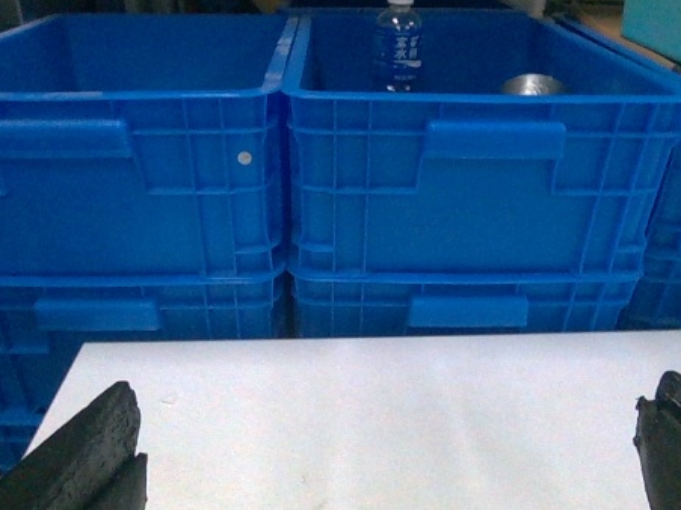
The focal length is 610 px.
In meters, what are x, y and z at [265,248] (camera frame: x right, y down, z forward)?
(-0.062, -0.005, 0.503)

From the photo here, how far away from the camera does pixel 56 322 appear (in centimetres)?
51.5

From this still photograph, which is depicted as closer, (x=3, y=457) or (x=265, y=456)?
(x=265, y=456)

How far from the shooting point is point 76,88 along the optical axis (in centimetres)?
80.9

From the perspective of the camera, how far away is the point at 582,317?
1.809ft

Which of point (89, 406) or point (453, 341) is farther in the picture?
point (453, 341)

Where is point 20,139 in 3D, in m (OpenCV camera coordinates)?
(-0.230, -0.083, 0.438)

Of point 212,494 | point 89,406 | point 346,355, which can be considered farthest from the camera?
point 346,355

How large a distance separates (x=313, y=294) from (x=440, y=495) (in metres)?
0.208

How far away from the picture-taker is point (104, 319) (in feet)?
1.692

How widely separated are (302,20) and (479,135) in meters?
0.400

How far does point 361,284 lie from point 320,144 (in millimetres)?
129

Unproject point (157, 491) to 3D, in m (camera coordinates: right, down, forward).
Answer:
(-0.118, 0.153, 0.391)

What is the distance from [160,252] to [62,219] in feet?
0.260

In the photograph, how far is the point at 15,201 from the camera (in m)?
0.474

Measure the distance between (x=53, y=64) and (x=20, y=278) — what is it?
13.95 inches

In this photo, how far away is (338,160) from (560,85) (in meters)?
0.322

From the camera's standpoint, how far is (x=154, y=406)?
45.7 cm

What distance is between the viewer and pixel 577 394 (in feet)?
1.549

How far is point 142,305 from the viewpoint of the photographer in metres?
0.511

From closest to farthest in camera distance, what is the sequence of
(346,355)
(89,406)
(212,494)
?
(89,406)
(212,494)
(346,355)

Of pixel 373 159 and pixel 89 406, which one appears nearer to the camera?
pixel 89 406

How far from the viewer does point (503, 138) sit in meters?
0.449
